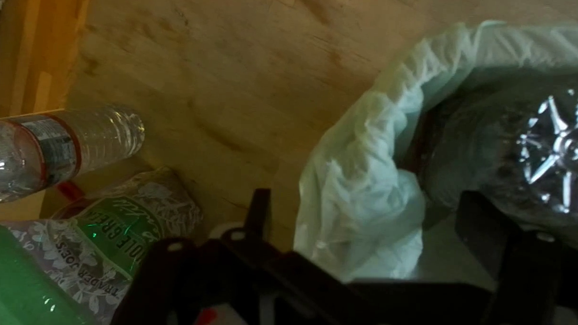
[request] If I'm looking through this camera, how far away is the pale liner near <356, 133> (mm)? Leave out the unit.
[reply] 137
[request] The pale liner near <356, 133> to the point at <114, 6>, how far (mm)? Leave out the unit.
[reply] 349
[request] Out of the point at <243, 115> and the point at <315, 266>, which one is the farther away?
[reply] point at <243, 115>
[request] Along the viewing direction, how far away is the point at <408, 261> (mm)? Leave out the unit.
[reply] 154
